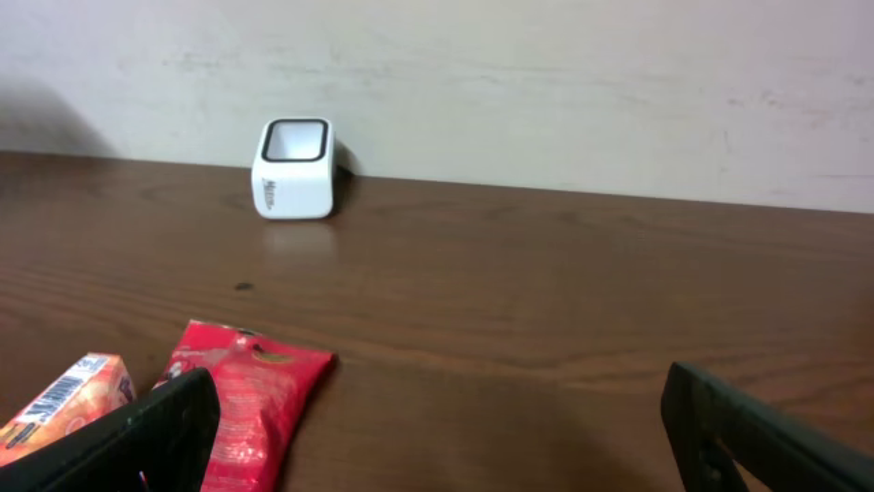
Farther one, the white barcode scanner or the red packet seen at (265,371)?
white barcode scanner

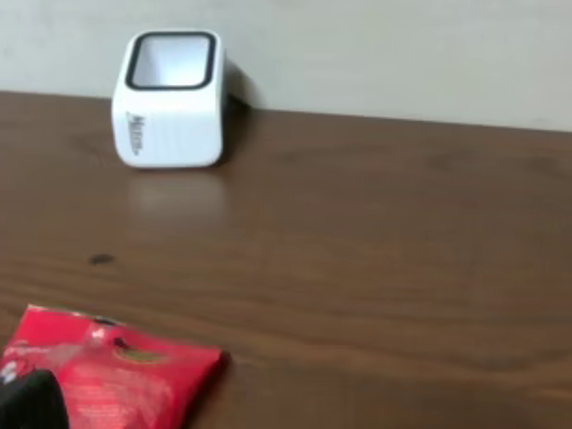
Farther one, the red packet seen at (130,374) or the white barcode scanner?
white barcode scanner

